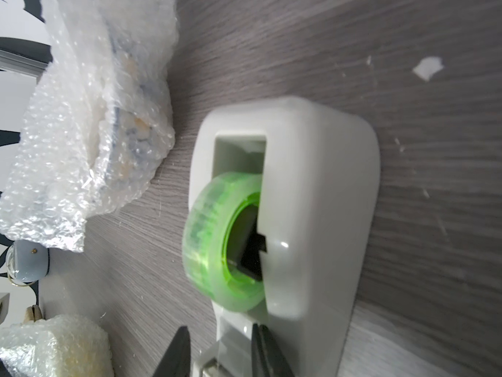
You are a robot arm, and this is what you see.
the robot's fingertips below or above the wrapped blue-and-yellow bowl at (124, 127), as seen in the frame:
below
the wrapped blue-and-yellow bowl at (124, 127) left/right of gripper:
left
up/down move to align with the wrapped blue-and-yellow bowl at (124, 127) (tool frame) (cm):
6 up
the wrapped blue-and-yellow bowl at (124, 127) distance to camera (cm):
14
